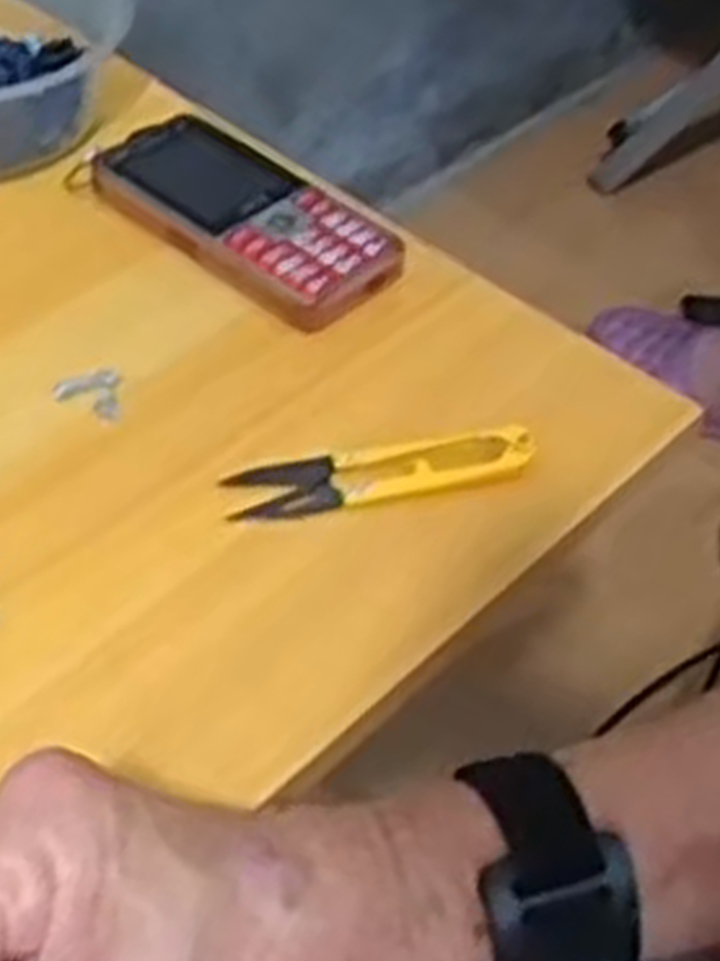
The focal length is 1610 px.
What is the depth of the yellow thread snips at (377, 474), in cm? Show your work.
Edges: (221, 488), (530, 434)
True size parallel to the image plane ≈ 10.7 cm
Size in pixels = √((530 - 221)² + (488 - 434)²) = 314 px
Distance = focal length · true size / size in pixels = 1610 · 10.7 / 314 = 54.9 cm
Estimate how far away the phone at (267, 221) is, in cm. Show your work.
Edges: (131, 134), (370, 293)
True size parallel to the image plane ≈ 11.5 cm
Size in pixels = √((370 - 131)² + (293 - 134)²) = 287 px
Distance = focal length · true size / size in pixels = 1610 · 11.5 / 287 = 64.5 cm
